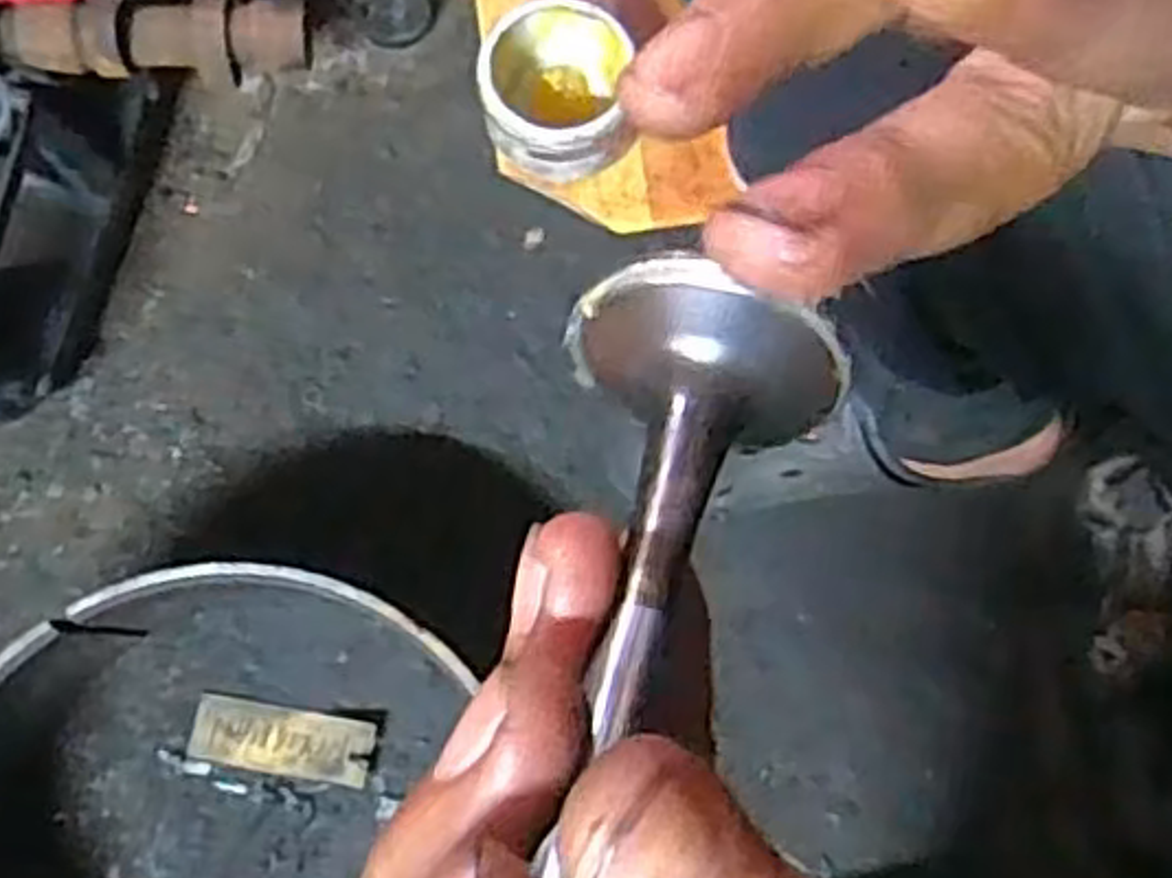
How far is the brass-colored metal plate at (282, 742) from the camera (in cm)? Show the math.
Opposite edges: (192, 726), (374, 758)
Real size: about 10.9 cm
Size in the image = sqrt((374 - 192)^2 + (758 - 726)^2) = 185 px
Focal length: about 1240 px
Depth = focal length * real size / size in the image = 1240 * 10.9 / 185 = 73.1 cm
